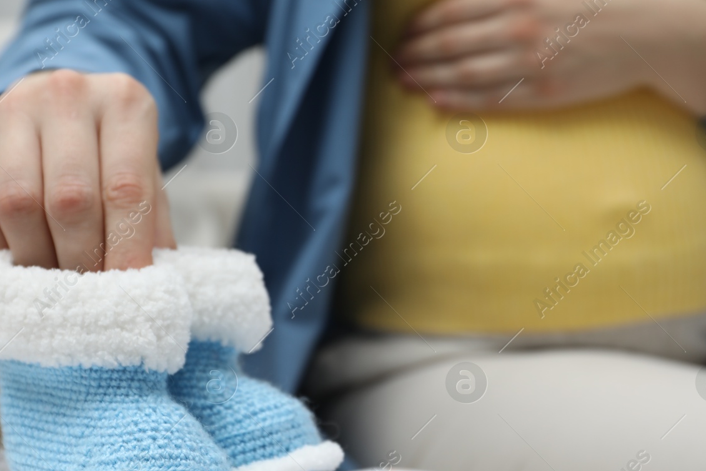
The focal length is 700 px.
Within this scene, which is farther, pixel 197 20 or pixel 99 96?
pixel 197 20

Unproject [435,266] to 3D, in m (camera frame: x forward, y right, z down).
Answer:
(0.63, 0.07, 0.03)

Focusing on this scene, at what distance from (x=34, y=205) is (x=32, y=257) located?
3cm

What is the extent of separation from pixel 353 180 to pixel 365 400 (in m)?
0.20

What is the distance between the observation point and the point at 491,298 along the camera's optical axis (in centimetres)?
62

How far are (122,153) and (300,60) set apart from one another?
0.89 ft

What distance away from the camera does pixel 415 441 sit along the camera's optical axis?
0.59 m

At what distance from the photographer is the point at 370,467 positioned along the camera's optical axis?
1.98 feet

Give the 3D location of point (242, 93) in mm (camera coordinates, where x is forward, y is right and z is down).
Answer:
(1437, -225, -289)

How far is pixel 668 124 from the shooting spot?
65 cm

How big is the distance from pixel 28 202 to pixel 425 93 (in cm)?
39

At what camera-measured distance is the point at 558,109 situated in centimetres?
63

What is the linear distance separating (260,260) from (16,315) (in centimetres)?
34

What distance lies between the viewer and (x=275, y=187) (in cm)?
65

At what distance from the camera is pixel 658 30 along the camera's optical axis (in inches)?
24.0

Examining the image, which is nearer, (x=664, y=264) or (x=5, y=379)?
(x=5, y=379)

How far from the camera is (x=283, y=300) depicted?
633mm

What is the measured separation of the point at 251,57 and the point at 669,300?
3.40 ft

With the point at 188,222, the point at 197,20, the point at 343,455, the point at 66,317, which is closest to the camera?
the point at 66,317

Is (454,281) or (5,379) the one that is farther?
(454,281)

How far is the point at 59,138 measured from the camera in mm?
386

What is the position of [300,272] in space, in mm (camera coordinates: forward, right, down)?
(620, -46, 33)

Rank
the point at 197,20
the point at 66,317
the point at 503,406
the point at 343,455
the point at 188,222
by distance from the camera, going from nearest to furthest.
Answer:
the point at 66,317, the point at 343,455, the point at 503,406, the point at 197,20, the point at 188,222
